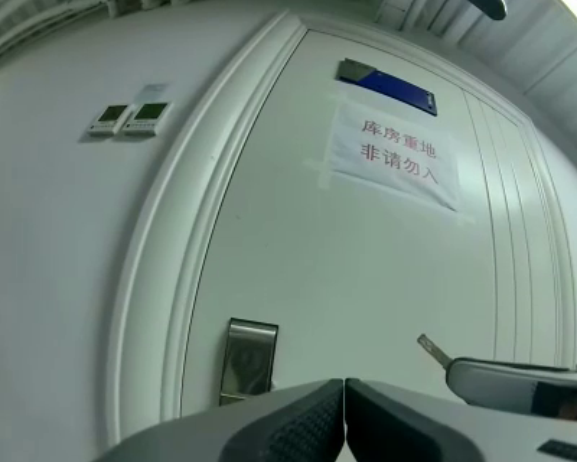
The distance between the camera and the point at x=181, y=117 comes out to 412 mm.
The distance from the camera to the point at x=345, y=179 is 388 mm.
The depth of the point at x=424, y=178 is 405 mm.
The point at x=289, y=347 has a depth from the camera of 281 mm.
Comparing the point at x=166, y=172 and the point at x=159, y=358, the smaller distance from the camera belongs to the point at x=159, y=358.
